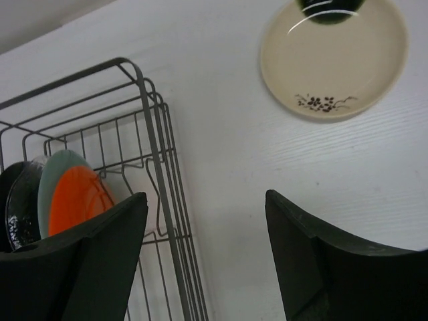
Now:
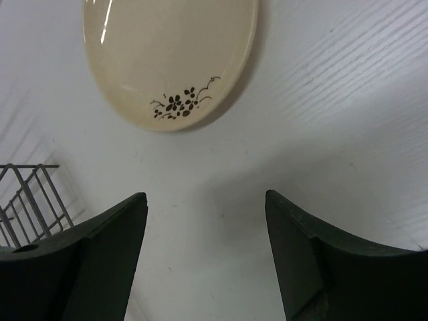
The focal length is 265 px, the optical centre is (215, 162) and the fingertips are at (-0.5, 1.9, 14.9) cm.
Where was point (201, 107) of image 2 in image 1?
[339, 111]
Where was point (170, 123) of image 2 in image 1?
[312, 112]
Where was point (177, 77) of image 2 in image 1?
[322, 87]
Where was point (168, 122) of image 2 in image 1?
[310, 111]
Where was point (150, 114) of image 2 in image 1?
[294, 102]
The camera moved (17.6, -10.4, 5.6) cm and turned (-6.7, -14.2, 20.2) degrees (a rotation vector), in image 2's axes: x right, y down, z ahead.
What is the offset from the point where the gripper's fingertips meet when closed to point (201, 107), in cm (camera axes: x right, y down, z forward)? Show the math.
In image 1: (339, 111)
Lens distortion: small
Corrected for the turn = (339, 111) rotated by (6.7, 14.2, -20.2) degrees = (399, 6)
Shift in x = 399 - 201 = 198 px
Pixels from centre = 399 - 215 = 184 px
Depth = (focal length * move right - pixels from centre * move ahead) / shift = (265 * 17.6 - 184 * 5.6) / 198 = (4664 - 1030.4) / 198 = 3633.6 / 198 = 18.4 cm
Right of the camera = (x - centre x) * depth / focal length = (201 - 215) * 18.4 / 265 = -1.0 cm
Down from the camera = (y - centre y) * depth / focal length = (107 - 162) * 18.4 / 265 = -3.8 cm
From the fingertips = (right, down, depth) - fingertips = (-1.0, -3.8, 18.4) - (-0.5, 1.9, 14.9) = (-0.5, -5.7, 3.5) cm
Is that point where the fingertips would close? no
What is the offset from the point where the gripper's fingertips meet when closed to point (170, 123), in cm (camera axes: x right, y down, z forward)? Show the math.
In image 1: (312, 112)
Lens distortion: small
Corrected for the turn = (312, 112) rotated by (6.7, 14.2, -20.2) degrees = (365, 22)
Shift in x = 365 - 170 = 195 px
Pixels from centre = 365 - 215 = 150 px
Depth = (focal length * move right - pixels from centre * move ahead) / shift = (265 * 17.6 - 150 * 5.6) / 195 = (4664 - 840) / 195 = 3824 / 195 = 19.6 cm
Right of the camera = (x - centre x) * depth / focal length = (170 - 215) * 19.6 / 265 = -3.3 cm
Down from the camera = (y - centre y) * depth / focal length = (123 - 162) * 19.6 / 265 = -2.9 cm
From the fingertips = (right, down, depth) - fingertips = (-3.3, -2.9, 19.6) - (-0.5, 1.9, 14.9) = (-2.8, -4.8, 4.7) cm
Is that point where the fingertips would close? no
